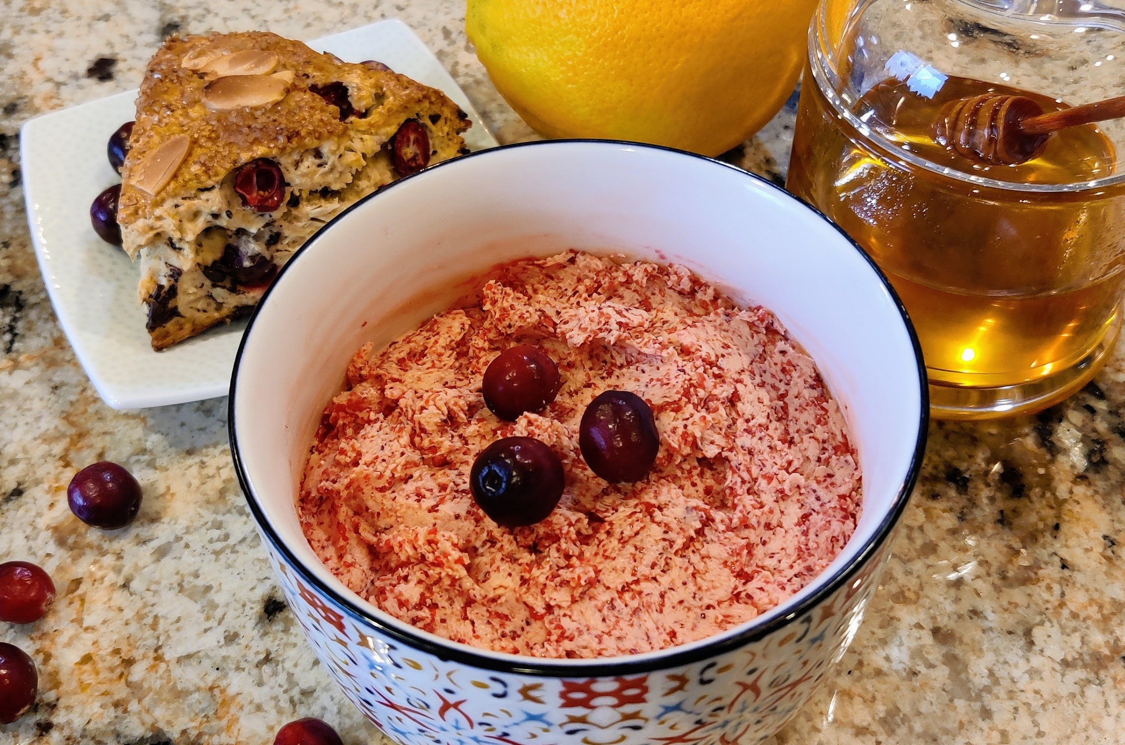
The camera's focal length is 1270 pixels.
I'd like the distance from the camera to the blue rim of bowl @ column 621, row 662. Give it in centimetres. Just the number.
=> 17.8
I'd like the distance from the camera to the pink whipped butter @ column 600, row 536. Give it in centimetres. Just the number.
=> 22.1
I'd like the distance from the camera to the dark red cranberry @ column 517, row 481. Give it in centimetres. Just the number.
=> 21.6
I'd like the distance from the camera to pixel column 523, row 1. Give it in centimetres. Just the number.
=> 28.9
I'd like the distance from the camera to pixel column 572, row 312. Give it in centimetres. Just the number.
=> 25.0
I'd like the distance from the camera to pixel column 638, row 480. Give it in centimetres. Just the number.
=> 22.9
